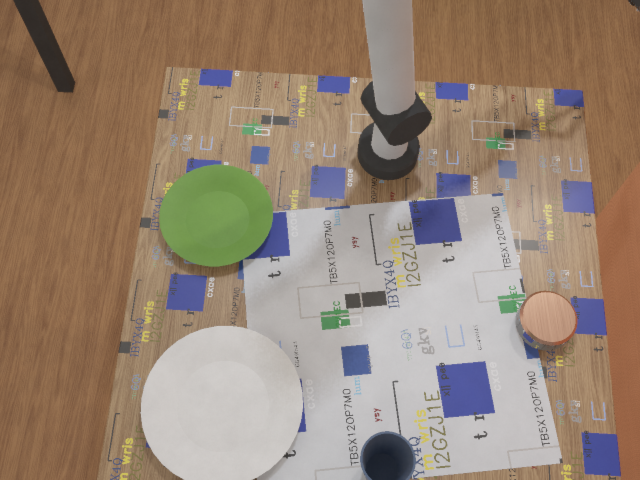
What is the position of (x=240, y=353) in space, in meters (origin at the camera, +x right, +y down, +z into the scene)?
(-0.117, 0.166, 1.148)

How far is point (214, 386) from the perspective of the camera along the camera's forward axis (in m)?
1.132

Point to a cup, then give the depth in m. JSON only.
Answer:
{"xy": [387, 457], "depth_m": 1.094}

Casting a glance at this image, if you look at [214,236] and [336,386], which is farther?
[214,236]

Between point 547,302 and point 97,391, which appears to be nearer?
point 547,302

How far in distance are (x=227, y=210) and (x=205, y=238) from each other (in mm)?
59

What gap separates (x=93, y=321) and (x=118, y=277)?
0.458ft

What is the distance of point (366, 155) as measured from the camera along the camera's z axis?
4.137 feet

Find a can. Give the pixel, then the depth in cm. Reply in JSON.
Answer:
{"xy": [546, 320], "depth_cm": 114.9}

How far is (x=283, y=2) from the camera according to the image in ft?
8.514

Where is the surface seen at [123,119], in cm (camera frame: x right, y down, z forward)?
(-60.1, -36.8, 239.5)

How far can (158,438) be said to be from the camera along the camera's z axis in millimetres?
1088

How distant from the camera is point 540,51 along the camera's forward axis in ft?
8.299

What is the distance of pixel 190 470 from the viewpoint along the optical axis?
1071 millimetres

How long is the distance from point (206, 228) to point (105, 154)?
48.15 inches

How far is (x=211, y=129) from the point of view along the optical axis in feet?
4.322

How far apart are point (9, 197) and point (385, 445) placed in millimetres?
1618

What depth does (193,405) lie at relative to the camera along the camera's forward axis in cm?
112.0

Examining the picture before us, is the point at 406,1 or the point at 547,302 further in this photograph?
the point at 547,302
